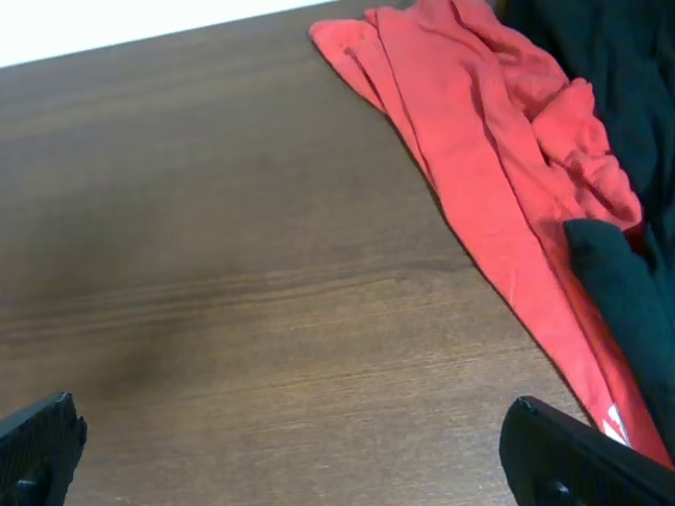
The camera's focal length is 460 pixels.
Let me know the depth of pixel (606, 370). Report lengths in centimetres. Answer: 33.2
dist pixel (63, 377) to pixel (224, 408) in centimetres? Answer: 14.0
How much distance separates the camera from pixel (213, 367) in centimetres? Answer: 35.6
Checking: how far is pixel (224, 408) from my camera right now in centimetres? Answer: 33.9
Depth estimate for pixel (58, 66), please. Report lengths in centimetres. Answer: 57.1
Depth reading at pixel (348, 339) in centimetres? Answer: 36.5
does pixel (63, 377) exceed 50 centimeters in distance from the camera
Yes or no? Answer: no
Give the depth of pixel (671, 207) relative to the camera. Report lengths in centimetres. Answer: 36.2
